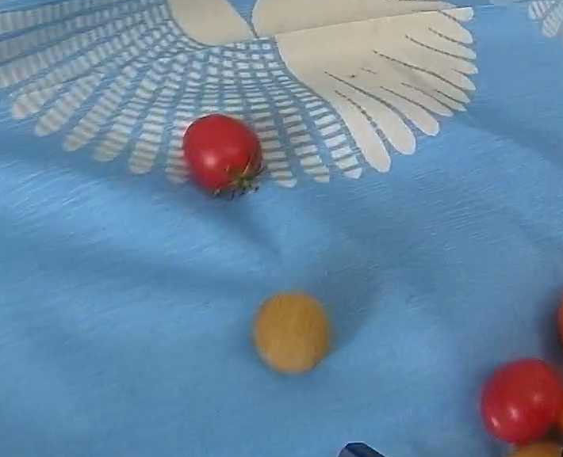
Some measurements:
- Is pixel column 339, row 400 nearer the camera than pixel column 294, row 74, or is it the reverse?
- Pixel column 339, row 400.
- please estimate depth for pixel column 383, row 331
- 20.9 cm.
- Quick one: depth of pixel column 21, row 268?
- 21.4 cm.
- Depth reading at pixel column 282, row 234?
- 23.0 cm.
